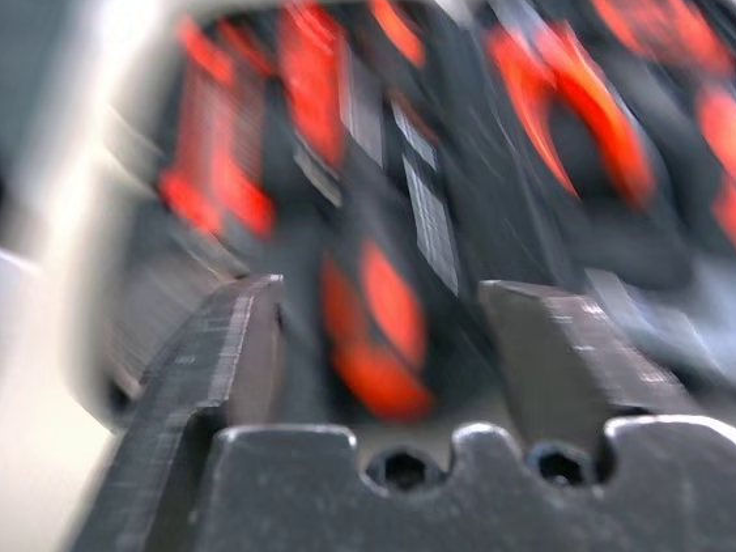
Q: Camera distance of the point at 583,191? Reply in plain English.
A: The camera is 17.6 centimeters from the point at 583,191.
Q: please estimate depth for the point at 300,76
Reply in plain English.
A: Estimated at 22.3 centimeters.
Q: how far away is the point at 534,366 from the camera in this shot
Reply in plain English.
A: Depth: 8.4 centimeters.
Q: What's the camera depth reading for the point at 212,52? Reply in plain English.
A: It's 24.0 centimeters away.
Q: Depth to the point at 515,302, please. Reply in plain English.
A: It's 9.3 centimeters away.
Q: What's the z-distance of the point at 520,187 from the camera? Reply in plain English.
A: Maybe 17.2 centimeters.
